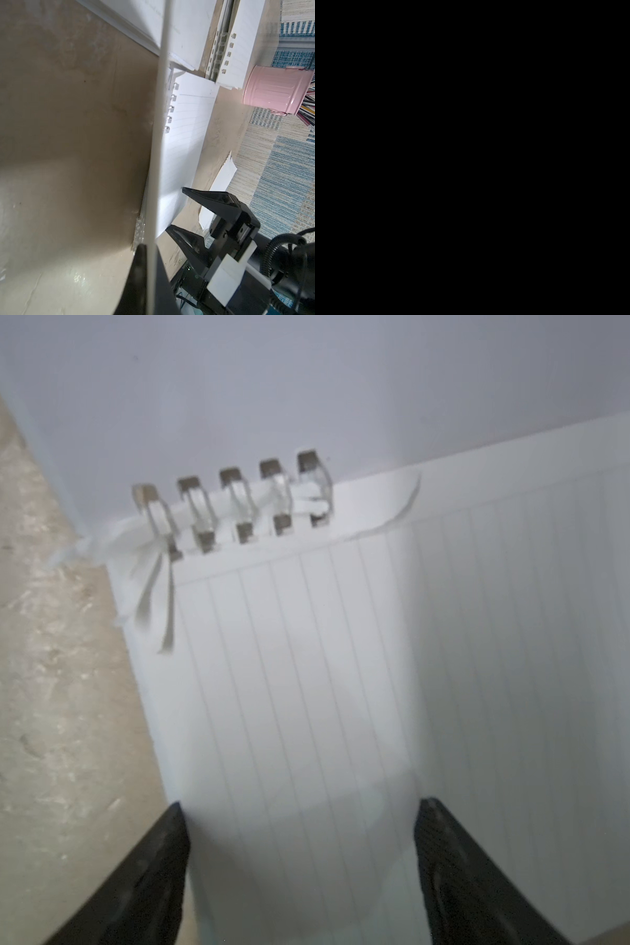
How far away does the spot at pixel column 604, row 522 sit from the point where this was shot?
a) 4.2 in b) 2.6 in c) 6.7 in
a
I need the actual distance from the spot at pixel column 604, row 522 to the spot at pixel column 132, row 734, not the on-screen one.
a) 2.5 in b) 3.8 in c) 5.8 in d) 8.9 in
c
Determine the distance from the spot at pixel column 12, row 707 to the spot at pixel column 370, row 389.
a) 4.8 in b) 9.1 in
a
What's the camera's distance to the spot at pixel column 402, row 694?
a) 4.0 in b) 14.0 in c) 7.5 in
a
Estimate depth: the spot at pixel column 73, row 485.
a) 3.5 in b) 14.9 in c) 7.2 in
a
